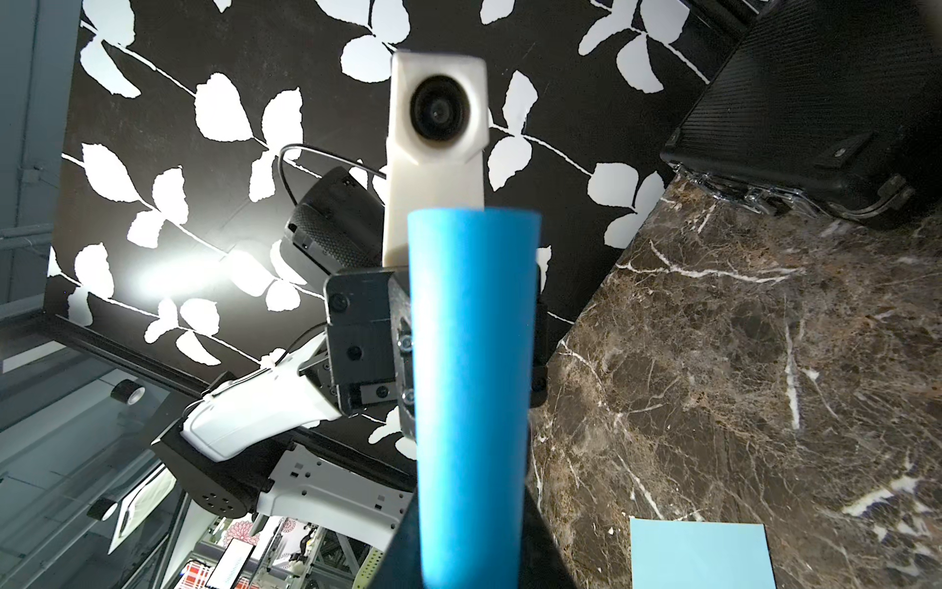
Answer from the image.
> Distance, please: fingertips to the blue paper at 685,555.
It's 298 millimetres.
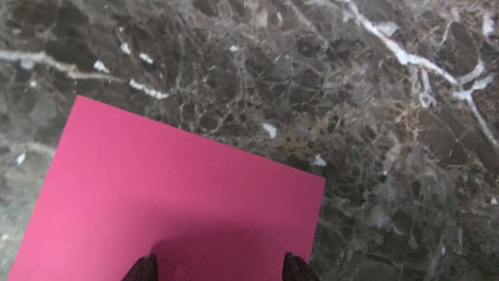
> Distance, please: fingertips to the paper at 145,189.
It's 41 millimetres.
